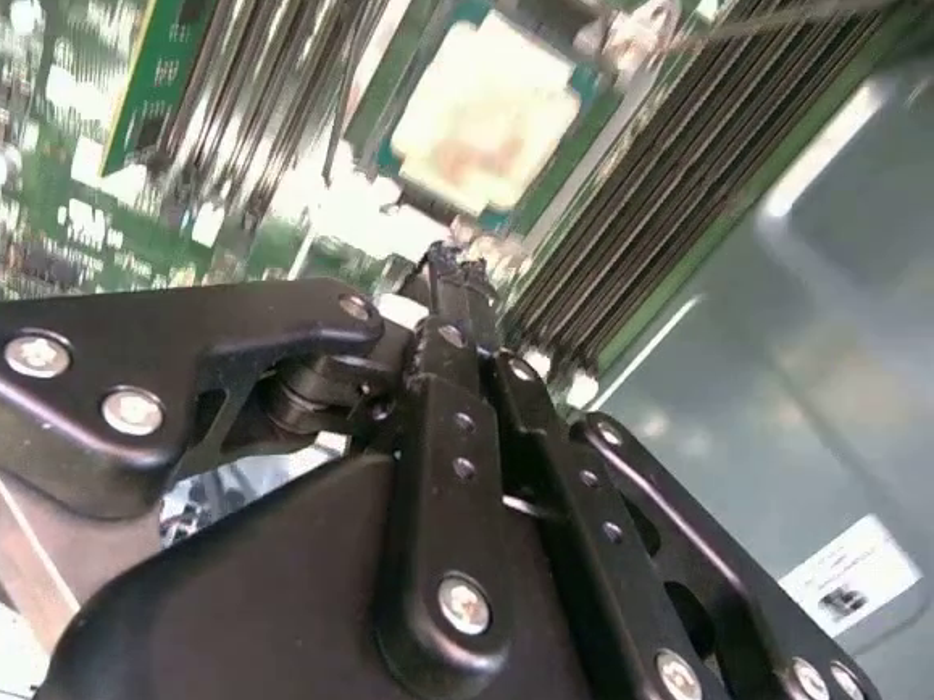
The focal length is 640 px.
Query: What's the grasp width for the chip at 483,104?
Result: 4.2 cm
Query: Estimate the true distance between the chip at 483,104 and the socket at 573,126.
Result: 2.8 cm
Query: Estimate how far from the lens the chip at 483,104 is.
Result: 17.7 cm
